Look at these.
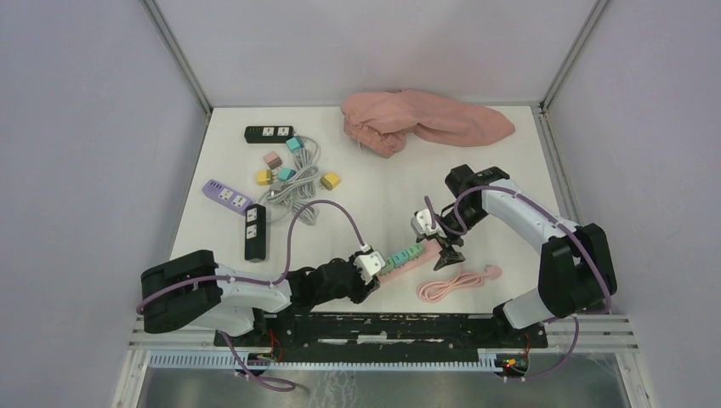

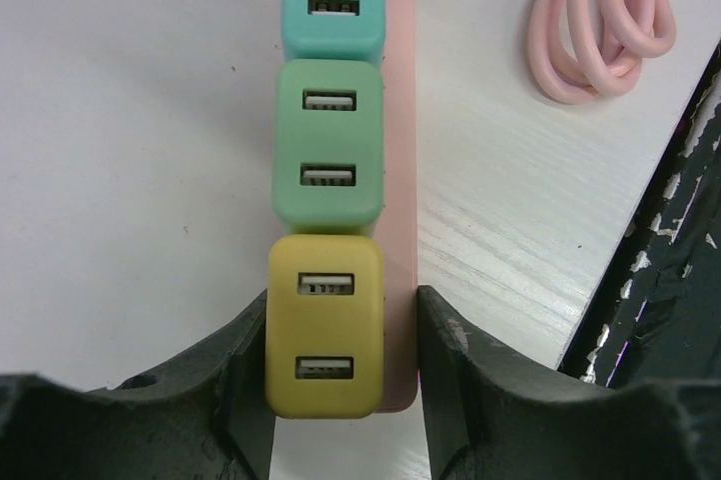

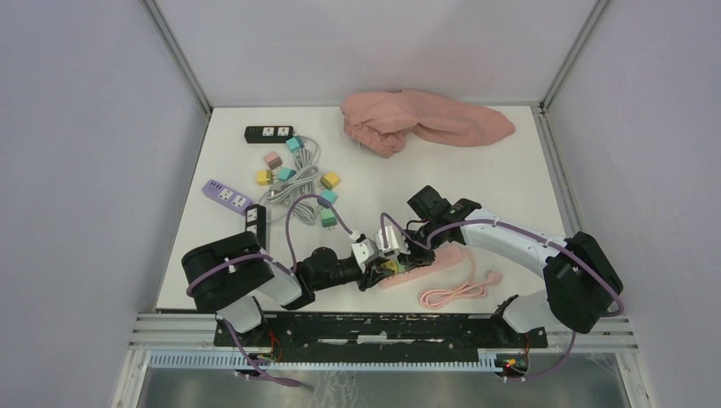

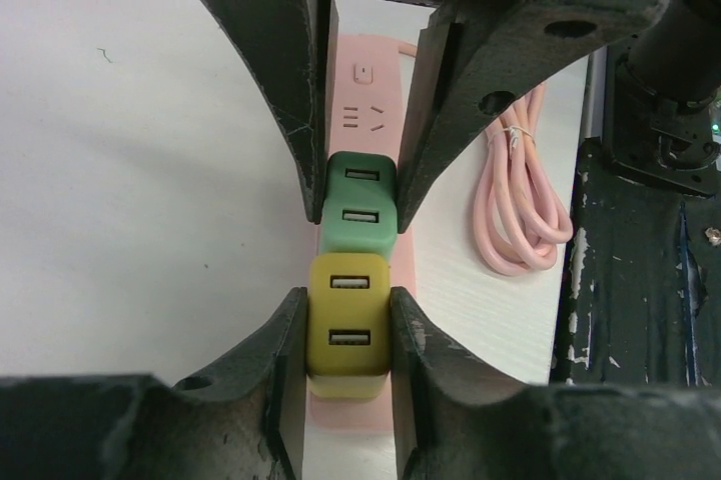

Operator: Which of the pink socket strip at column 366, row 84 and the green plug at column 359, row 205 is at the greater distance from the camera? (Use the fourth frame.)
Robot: the pink socket strip
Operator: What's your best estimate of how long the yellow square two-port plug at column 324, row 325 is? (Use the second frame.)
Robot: ~3.9 cm
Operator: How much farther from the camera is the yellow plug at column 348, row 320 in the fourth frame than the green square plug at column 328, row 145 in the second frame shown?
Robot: 3.1 cm
